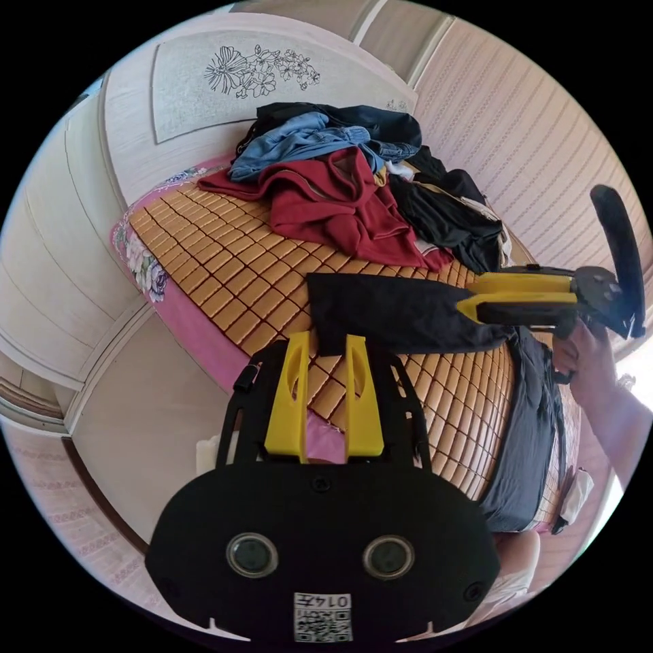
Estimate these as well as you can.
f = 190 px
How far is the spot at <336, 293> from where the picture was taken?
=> 24.6 centimetres
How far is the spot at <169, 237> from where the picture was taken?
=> 21.4 centimetres
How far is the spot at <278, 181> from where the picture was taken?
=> 25.3 centimetres
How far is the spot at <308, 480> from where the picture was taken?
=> 4.6 centimetres
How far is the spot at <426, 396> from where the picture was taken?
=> 22.2 centimetres
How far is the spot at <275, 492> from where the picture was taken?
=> 4.3 centimetres
